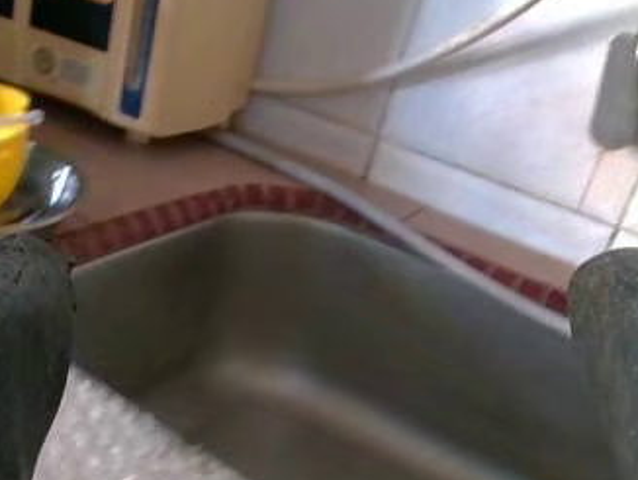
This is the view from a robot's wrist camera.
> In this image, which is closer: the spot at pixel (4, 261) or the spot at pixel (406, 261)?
spot at pixel (4, 261)
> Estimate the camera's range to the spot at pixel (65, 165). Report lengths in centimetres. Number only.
39.9
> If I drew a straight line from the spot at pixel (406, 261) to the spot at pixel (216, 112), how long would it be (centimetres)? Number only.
18.3
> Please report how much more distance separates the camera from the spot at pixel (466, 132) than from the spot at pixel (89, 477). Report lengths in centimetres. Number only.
38.8
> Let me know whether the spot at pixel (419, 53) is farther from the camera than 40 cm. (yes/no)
yes
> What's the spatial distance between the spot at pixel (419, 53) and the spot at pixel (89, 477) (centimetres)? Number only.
46.1
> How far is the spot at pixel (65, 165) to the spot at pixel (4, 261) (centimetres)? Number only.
33.0
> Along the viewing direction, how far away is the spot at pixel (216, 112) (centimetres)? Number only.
59.1
